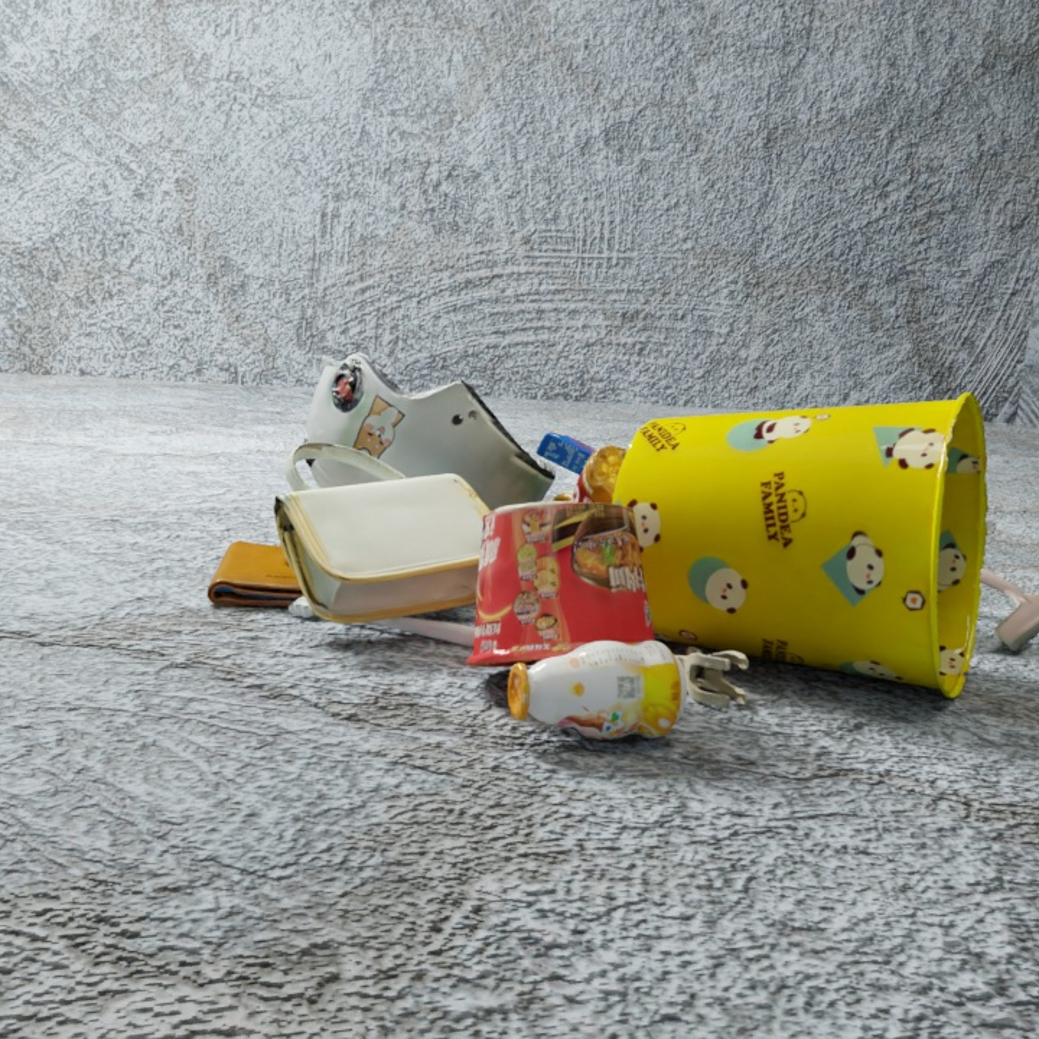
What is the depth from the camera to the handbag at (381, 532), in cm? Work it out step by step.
Edge pixels: (273, 509), (488, 509)
Physical size across the line of sight: about 17.5 cm
Apparent size = 488 - 273 = 215 px
Focal length: about 1320 px
Distance = focal length * physical size / apparent size = 1320 * 17.5 / 215 = 107.4 cm
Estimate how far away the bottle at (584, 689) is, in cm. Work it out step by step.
Edge pixels: (506, 689), (683, 689)
Physical size across the line of sight: about 11.2 cm
Apparent size = 683 - 506 = 177 px
Distance = focal length * physical size / apparent size = 1320 * 11.2 / 177 = 83.5 cm
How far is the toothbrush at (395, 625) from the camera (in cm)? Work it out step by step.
Edge pixels: (289, 605), (473, 636)
Physical size across the line of sight: about 14.8 cm
Apparent size = sqrt((473 - 289)^2 + (636 - 605)^2) = 187 px
Distance = focal length * physical size / apparent size = 1320 * 14.8 / 187 = 104.5 cm
